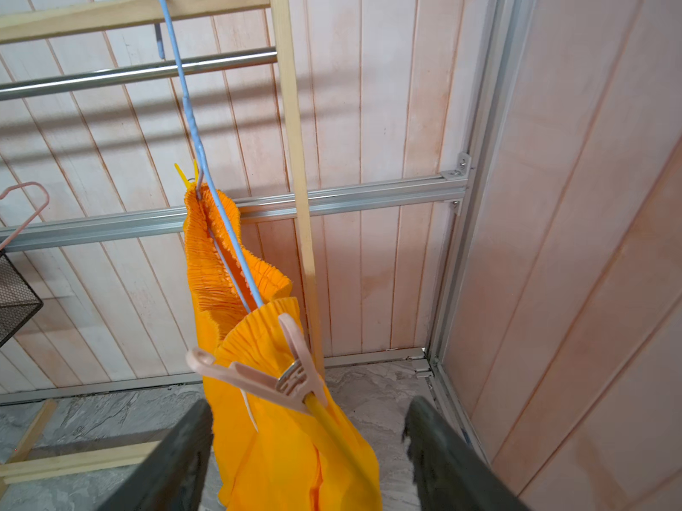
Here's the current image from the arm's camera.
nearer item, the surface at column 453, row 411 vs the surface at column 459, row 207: The surface at column 459, row 207.
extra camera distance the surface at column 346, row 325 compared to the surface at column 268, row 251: 11.6 centimeters.
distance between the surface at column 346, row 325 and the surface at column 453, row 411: 25.4 centimeters.
